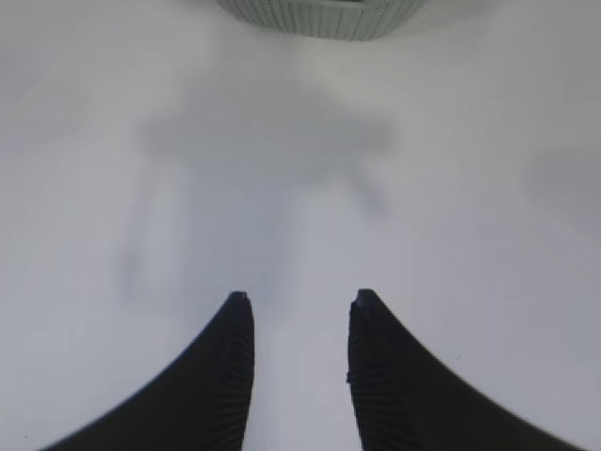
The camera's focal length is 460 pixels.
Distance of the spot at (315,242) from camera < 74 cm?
yes
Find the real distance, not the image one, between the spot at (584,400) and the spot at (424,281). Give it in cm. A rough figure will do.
13 cm
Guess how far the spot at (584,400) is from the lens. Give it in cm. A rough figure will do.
30 cm
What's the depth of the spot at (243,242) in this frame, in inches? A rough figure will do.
12 in
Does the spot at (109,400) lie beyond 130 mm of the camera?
yes
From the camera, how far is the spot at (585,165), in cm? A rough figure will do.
30 cm
